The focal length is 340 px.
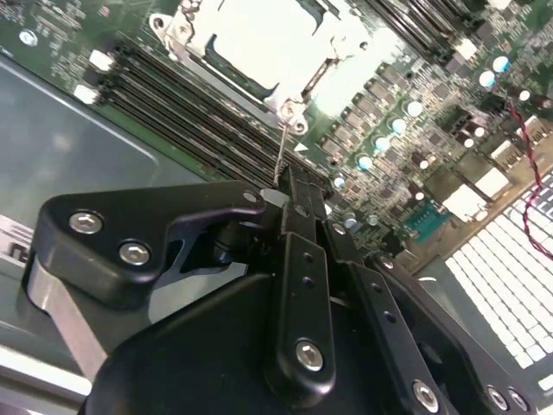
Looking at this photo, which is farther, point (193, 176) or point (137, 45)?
point (193, 176)

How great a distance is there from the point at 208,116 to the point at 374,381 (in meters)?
0.17

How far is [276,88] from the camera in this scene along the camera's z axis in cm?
18.9

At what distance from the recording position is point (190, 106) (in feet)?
0.65

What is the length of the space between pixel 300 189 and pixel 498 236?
0.13 meters

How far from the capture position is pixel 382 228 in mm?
244

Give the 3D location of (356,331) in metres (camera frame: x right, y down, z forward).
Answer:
(0.020, 0.030, 0.083)

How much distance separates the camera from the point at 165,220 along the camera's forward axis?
82 millimetres

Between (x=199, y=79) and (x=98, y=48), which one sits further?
(x=199, y=79)

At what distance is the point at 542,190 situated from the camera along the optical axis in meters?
0.18

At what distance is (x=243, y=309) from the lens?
75mm

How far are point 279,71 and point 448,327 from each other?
0.15m

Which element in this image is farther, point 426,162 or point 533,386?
point 426,162

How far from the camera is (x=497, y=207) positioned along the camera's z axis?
0.20 meters

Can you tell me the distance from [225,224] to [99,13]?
0.15 m

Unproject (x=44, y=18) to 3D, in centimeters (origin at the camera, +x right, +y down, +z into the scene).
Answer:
(-11.9, -9.7, 17.6)

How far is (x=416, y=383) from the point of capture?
6.6 centimetres

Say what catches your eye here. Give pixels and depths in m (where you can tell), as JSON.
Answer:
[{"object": "thin silver wire locking lever", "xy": [281, 150]}, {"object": "thin silver metal cpu cover", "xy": [341, 44], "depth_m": 0.181}]
